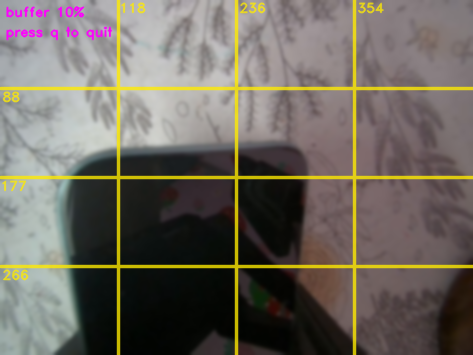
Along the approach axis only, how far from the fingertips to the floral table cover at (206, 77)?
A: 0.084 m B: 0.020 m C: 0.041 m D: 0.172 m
C
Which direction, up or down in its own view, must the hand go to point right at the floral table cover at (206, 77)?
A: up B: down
A
